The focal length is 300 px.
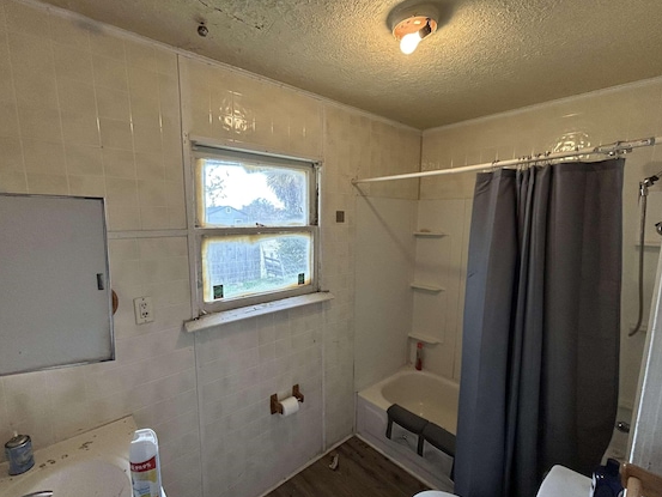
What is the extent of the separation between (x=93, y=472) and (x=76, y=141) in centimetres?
121

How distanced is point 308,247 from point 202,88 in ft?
3.38

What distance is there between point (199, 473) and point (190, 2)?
6.85ft

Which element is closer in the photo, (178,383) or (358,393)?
(178,383)

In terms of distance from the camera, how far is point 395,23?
1189 millimetres

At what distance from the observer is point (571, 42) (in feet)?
4.41

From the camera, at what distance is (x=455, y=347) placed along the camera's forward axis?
8.10 ft

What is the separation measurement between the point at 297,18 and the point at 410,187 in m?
1.66

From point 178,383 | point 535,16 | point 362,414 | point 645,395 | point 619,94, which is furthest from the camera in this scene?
point 362,414

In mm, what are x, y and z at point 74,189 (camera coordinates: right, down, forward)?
(-979, -221, 1138)

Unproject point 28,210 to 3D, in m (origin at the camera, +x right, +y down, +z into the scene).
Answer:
(-0.81, -0.10, 0.79)

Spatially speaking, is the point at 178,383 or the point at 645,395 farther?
the point at 178,383

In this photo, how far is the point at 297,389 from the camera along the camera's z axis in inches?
74.9

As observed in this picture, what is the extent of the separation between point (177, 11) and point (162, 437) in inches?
70.8

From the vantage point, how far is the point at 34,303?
0.80 metres

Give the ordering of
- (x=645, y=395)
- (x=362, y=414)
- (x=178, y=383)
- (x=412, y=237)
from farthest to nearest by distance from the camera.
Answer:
(x=412, y=237) → (x=362, y=414) → (x=178, y=383) → (x=645, y=395)

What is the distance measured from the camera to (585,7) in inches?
44.7

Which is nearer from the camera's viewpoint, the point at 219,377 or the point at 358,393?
the point at 219,377

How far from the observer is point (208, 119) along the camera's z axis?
1.47 meters

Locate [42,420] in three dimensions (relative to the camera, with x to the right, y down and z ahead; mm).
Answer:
(-1099, 658, 1093)

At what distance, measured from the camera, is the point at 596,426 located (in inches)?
52.5

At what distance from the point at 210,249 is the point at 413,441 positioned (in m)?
1.74

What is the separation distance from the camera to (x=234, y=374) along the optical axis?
1.63 meters
